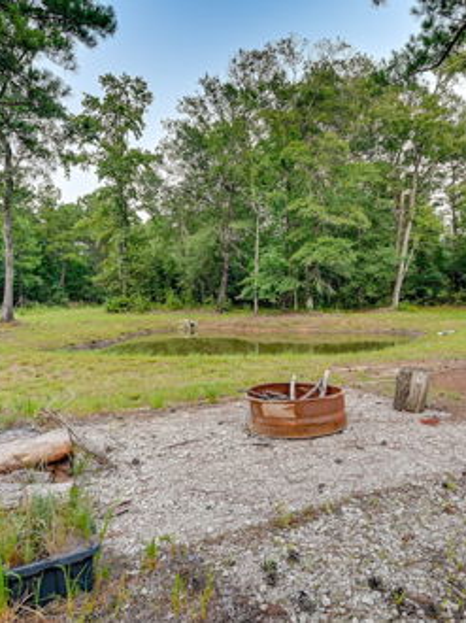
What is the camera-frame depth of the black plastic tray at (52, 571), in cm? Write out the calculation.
Edges: (7, 592), (95, 566)
Real size across the view ≈ 37.5 cm
Size in pixels = √((95 − 7)² + (592 − 566)²) = 92 px
Focal length ≈ 400 px
Distance from the camera = focal length × real size ÷ size in pixels = 400 × 37.5 ÷ 92 = 163.0 cm
